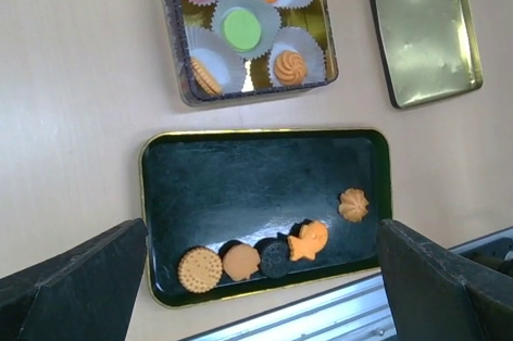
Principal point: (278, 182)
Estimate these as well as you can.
Operator: Could you estimate how far the orange cookie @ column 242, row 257 is from the gripper's fingertips in each direction? Please give signed x, y, z in cm, where the axes are x right, y down, z forward.
Robot: (-3.3, 6.7, 32.0)
